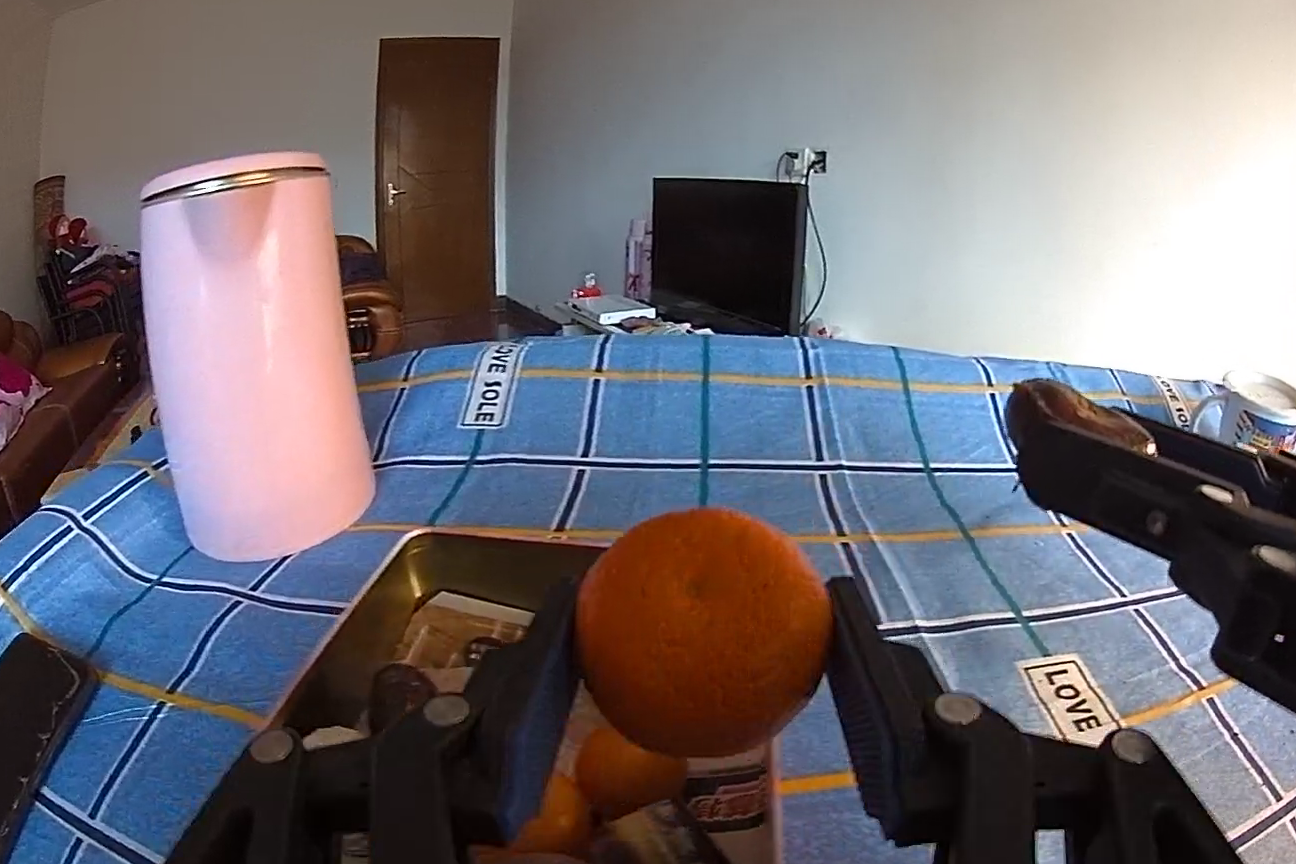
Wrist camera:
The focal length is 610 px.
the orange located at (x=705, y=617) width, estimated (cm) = 4.3
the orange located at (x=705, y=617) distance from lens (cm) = 9.3
